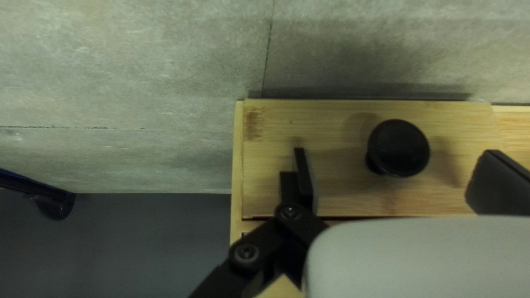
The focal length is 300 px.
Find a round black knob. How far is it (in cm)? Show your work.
Location: (399, 148)
Edges: (367, 143), (430, 153)
Apparent size = √((430 - 367)² + (153 - 143)²) = 64 px
True size ≈ 3.3 cm
Distance from the camera = focal length · true size / apparent size = 300 · 3.3 / 64 = 15.5 cm
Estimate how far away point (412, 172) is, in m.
0.15
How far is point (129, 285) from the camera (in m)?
0.51
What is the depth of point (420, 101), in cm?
19.0
